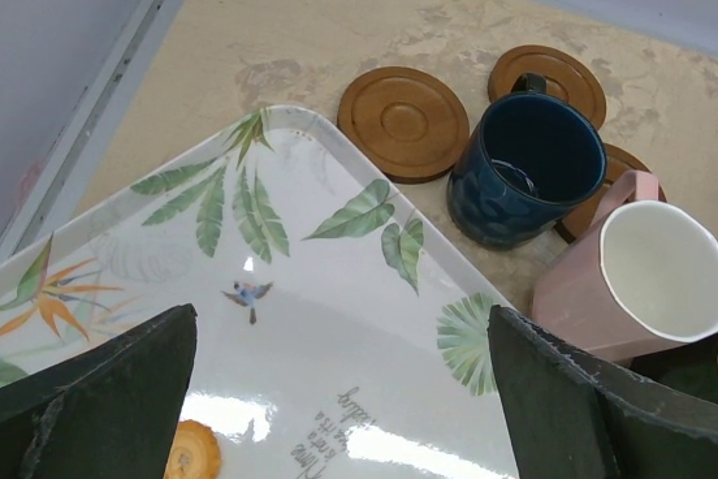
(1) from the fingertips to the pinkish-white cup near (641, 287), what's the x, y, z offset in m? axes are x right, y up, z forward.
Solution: (0.178, -0.009, 0.165)
